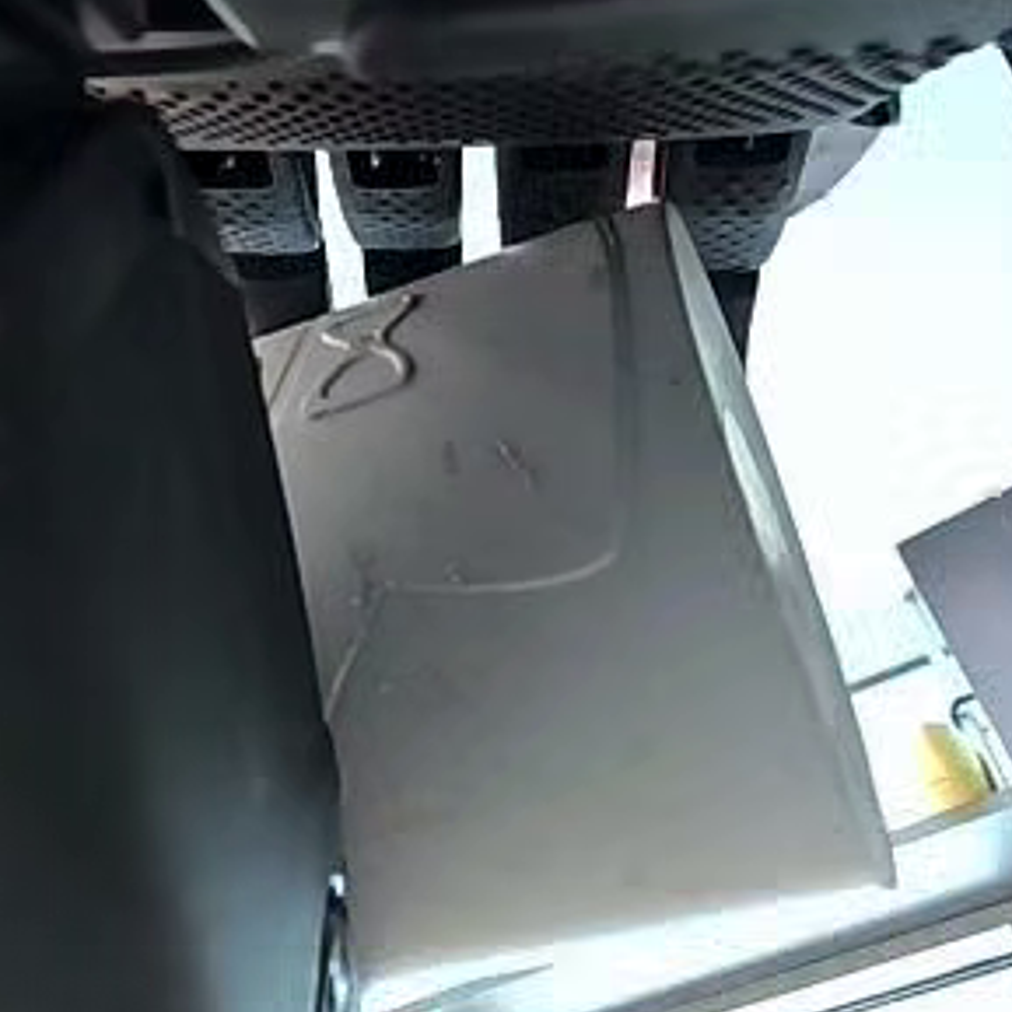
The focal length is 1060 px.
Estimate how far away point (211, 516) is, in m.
0.060
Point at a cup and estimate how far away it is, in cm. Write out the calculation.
Position in the image: (544, 618)
Opposite edges: (500, 254), (629, 924)
Apparent size = √((629 - 500)² + (924 - 254)²) = 682 px
True size ≈ 6.4 cm
Distance from the camera = focal length × true size / apparent size = 1060 × 6.4 / 682 = 9.9 cm
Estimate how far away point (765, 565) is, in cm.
8.8
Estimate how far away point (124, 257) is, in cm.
5.3
